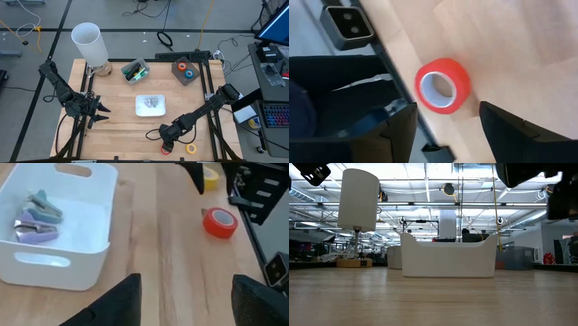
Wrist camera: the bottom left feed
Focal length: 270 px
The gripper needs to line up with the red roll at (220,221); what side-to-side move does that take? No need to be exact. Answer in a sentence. The sideways correction needed to align the end effector with the red roll at (220,221) is 99 mm right.
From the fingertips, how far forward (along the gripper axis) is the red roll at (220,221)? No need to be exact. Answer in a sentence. Only counting the approach direction, the red roll at (220,221) is forward of the fingertip plane by 380 mm.
